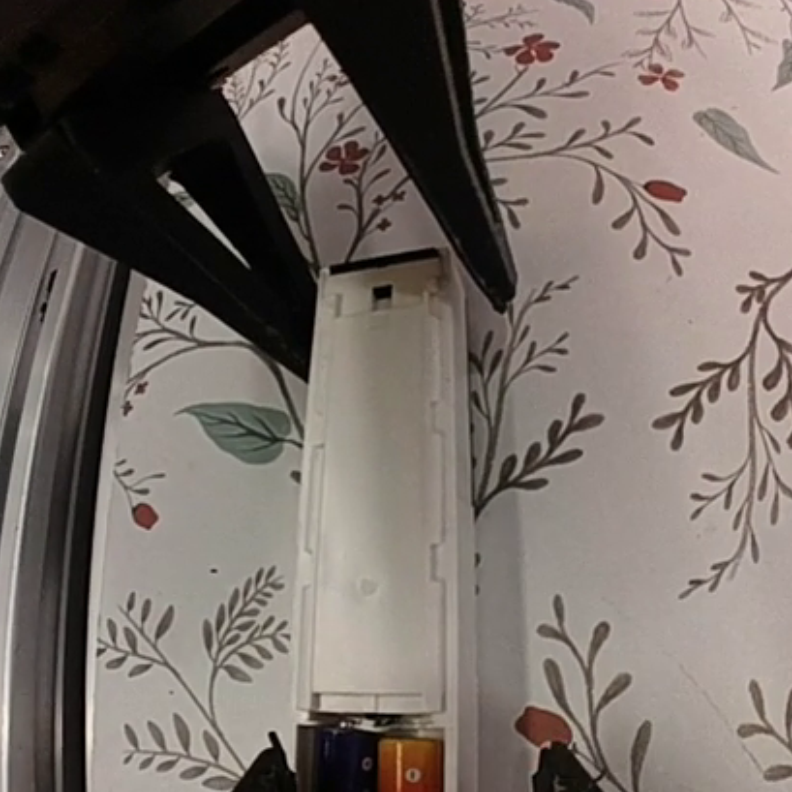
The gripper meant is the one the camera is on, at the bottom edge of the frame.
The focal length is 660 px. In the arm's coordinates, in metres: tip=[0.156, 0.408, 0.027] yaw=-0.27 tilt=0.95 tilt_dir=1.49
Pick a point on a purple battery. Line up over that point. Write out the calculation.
Purple battery: at (347, 773)
Spot straight below the gripper: (412, 772)
Error right in the picture ≈ -0.009 m
Error up in the picture ≈ 0.000 m
Picture right, in the arm's axes = (cos(yaw), sin(yaw)) = (cos(-0.27), sin(-0.27)) = (0.964, -0.267)
Picture up, in the arm's axes = (-sin(yaw), cos(yaw)) = (0.267, 0.964)
Move = error right · picture right + error up · picture up = -0.009 · (0.964, -0.267) + 0.000 · (0.267, 0.964) = (-0.009, 0.002) m
New position = tip + move = (0.156, 0.408) + (-0.009, 0.002) = (0.147, 0.410) m
Distance to move = √((-0.009)² + 0.002²) = 0.009 m
Lined up to begin with (within 0.02 m)? 0.009 < 0.02, so yes
